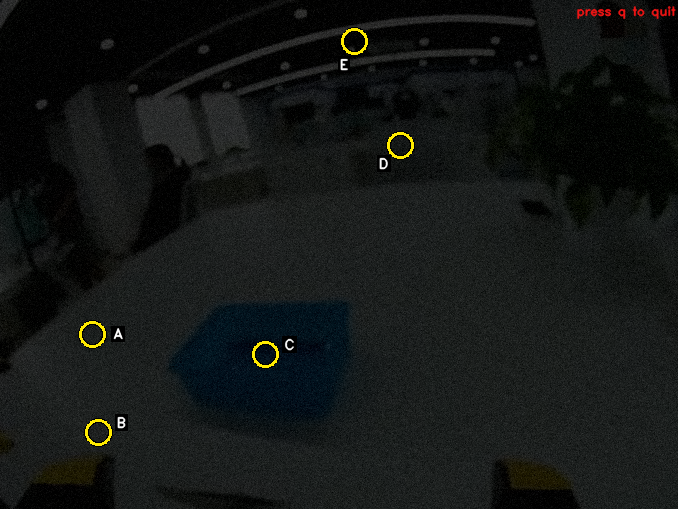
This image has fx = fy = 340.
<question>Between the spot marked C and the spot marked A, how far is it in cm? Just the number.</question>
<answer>40</answer>
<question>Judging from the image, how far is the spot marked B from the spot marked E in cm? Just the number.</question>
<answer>573</answer>
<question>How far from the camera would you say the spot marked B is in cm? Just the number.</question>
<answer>27</answer>
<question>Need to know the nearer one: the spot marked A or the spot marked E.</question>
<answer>spot marked A</answer>
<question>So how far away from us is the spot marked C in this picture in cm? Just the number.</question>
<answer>37</answer>
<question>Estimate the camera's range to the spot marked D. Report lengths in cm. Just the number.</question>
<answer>161</answer>
